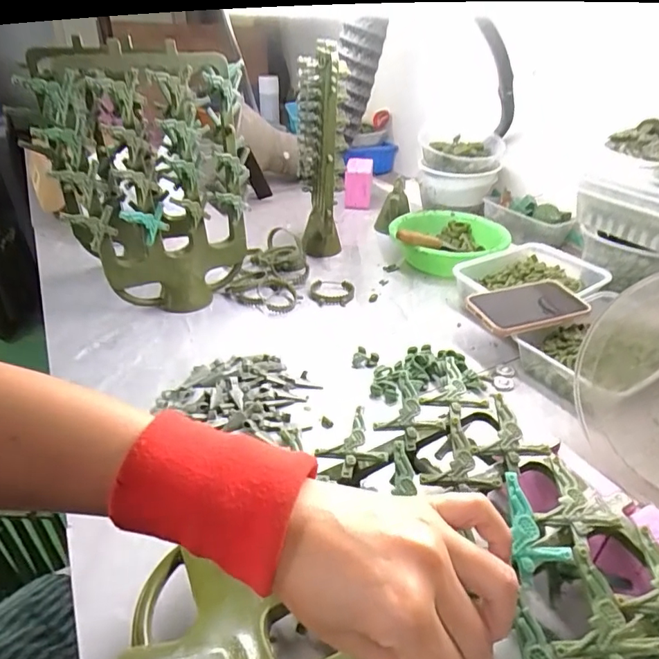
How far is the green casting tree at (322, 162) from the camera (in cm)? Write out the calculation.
Endpoints: (322, 40), (322, 257)
True size ~ 36.0 cm
Apparent size = 257 - 40 = 217 px
Focal length ~ 490 px
Distance = focal length * true size / apparent size = 490 * 36.0 / 217 = 81.3 cm
